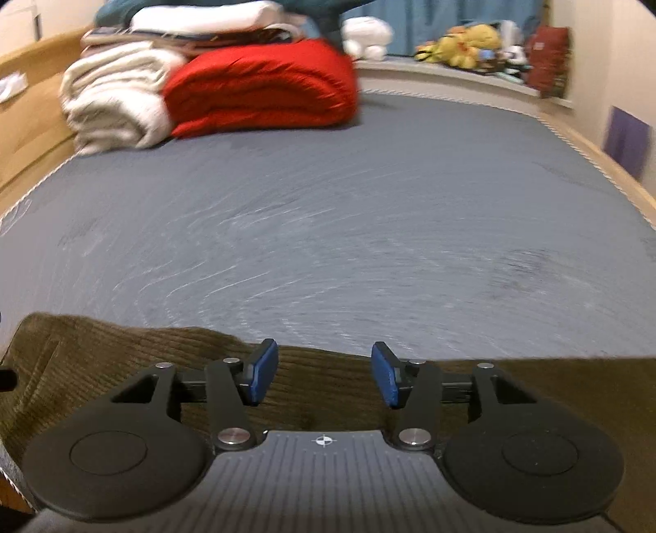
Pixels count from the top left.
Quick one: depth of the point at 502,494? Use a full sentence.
The depth at the point at 502,494 is 41 millimetres.
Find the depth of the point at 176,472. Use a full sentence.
Relative to the camera, the point at 176,472 sits at a depth of 48 millimetres.
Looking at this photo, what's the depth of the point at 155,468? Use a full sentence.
From the viewpoint of this photo, the point at 155,468 is 47 millimetres away.
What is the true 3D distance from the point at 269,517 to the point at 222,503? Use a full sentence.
The point at 269,517 and the point at 222,503 are 9 millimetres apart.
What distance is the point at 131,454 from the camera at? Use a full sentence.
The point at 131,454 sits 49 millimetres from the camera.
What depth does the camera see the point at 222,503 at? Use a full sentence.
In camera coordinates, the point at 222,503 has a depth of 43 millimetres.
